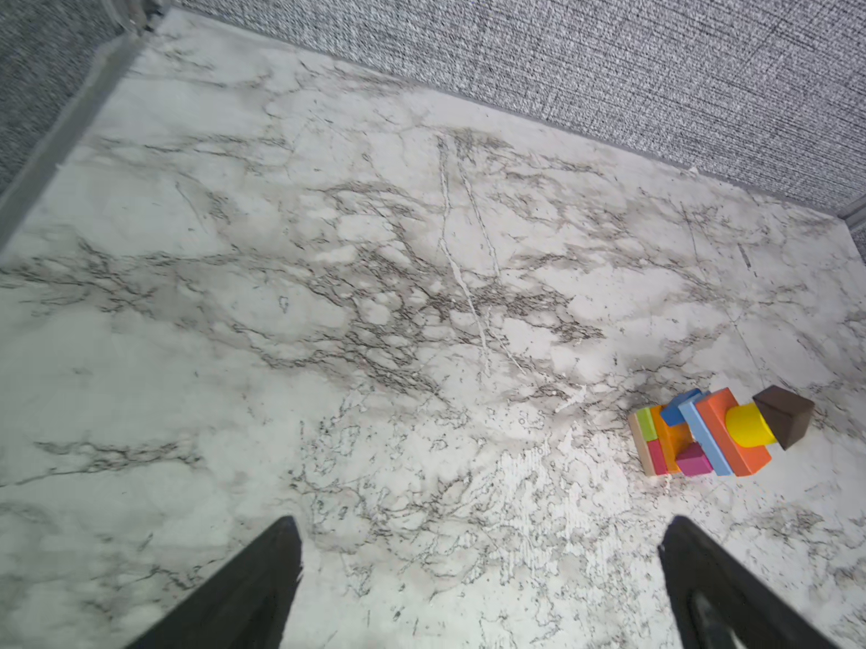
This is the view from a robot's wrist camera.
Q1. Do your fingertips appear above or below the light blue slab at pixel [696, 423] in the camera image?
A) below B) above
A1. A

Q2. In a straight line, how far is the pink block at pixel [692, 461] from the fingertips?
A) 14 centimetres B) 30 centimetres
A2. B

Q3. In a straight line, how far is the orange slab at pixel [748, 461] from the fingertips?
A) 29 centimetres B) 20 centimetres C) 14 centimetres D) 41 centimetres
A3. A

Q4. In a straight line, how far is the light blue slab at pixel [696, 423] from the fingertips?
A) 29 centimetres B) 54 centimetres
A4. A

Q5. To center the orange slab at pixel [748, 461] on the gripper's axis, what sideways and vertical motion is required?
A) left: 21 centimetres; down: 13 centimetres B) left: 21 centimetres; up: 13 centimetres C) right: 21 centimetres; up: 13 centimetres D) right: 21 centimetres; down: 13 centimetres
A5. D

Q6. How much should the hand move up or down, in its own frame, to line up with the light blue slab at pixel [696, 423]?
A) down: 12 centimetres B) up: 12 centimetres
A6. A

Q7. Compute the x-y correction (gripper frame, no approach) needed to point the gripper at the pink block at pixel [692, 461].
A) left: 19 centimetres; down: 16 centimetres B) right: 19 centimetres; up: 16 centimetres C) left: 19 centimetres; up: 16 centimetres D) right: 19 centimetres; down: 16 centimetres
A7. D

